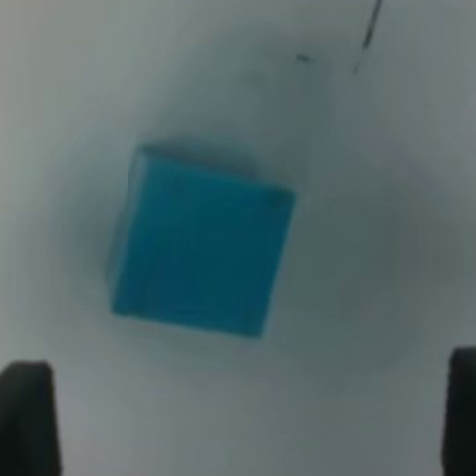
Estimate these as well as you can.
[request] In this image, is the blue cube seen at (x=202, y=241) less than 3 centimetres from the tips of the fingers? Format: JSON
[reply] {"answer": false}
